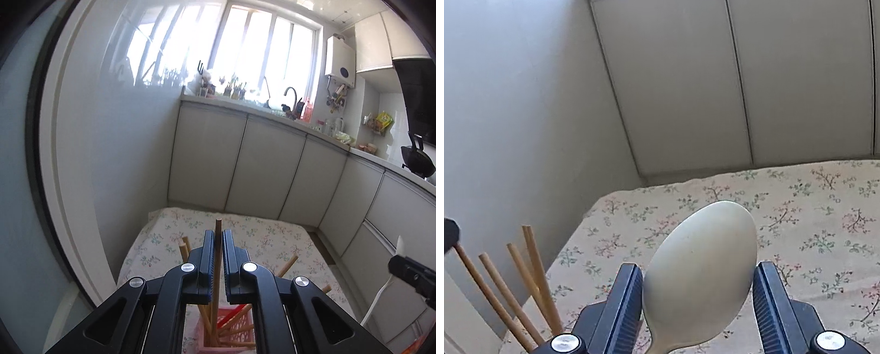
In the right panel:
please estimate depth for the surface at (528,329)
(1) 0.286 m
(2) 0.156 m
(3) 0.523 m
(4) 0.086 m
(1)
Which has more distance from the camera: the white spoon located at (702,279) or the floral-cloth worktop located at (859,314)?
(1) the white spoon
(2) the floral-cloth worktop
(2)
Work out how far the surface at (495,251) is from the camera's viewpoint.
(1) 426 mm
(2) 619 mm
(2)
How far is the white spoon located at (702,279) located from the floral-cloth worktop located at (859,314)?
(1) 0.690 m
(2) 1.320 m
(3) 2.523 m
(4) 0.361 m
(4)
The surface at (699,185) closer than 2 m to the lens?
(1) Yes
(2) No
(1)
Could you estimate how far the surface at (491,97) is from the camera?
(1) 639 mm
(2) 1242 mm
(1)
